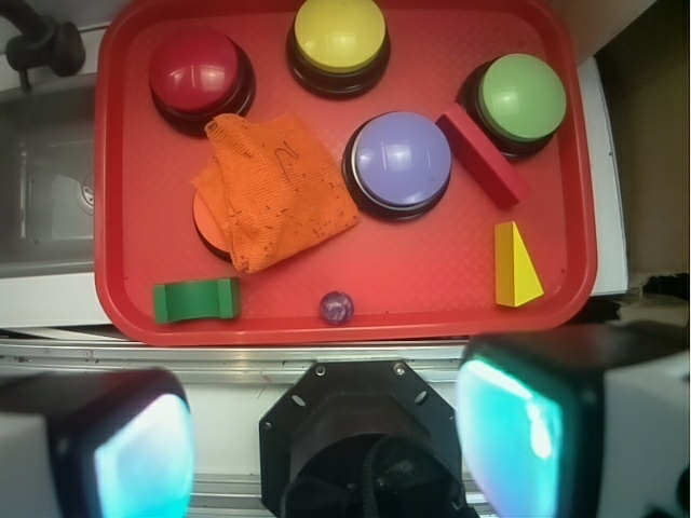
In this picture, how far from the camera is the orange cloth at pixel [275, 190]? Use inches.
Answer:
about 9.5 inches
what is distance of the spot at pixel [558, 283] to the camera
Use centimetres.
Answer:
about 29.5 centimetres
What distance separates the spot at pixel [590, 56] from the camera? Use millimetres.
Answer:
about 298 millimetres
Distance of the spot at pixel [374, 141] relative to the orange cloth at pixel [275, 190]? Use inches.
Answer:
about 3.2 inches
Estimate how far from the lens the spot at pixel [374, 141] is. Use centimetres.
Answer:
about 26.0 centimetres
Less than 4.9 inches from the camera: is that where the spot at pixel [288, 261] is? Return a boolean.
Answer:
false
